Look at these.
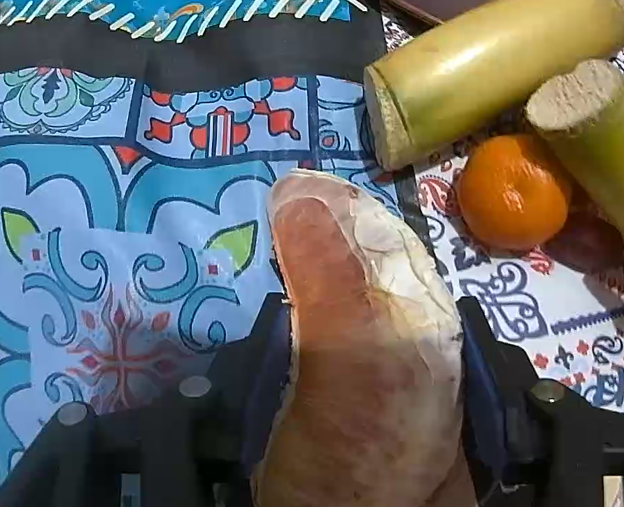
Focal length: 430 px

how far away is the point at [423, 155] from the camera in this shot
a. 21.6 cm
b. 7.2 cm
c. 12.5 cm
c. 12.5 cm

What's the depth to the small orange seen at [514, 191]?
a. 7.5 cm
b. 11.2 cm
b. 11.2 cm

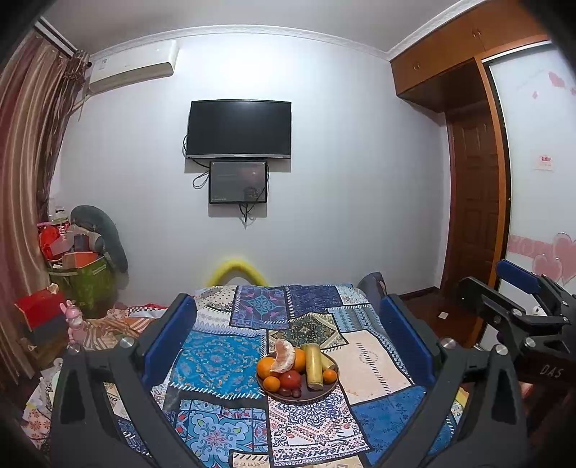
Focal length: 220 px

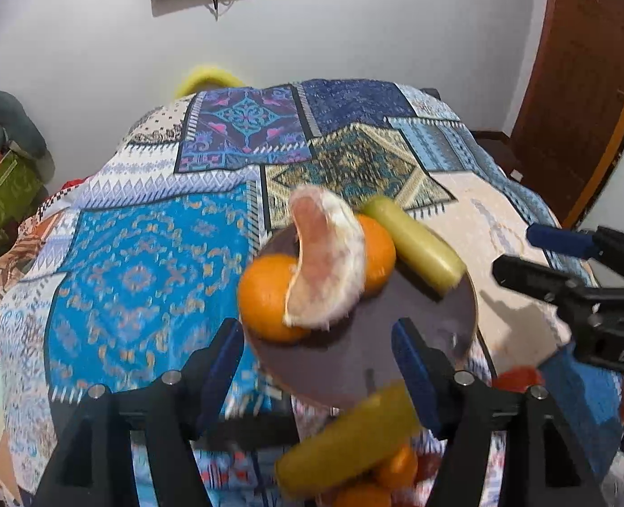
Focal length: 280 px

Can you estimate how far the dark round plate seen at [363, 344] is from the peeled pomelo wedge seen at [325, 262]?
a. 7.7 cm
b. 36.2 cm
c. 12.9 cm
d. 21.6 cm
a. 7.7 cm

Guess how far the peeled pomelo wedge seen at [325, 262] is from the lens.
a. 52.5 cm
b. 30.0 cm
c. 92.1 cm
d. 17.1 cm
d. 17.1 cm

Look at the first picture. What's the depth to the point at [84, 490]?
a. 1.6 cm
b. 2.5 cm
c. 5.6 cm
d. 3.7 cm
c. 5.6 cm

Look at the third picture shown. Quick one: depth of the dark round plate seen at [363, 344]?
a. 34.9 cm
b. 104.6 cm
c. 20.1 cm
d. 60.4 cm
c. 20.1 cm

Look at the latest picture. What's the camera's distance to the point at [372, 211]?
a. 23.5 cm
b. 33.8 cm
a. 23.5 cm

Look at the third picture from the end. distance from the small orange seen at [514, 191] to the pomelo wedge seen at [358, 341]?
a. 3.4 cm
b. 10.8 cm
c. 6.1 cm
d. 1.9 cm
c. 6.1 cm

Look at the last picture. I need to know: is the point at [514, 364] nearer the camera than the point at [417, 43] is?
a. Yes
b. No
a. Yes

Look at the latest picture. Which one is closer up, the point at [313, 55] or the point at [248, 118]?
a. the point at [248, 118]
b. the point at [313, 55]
a. the point at [248, 118]

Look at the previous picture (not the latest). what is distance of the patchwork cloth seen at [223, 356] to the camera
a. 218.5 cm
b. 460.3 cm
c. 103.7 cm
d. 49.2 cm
d. 49.2 cm

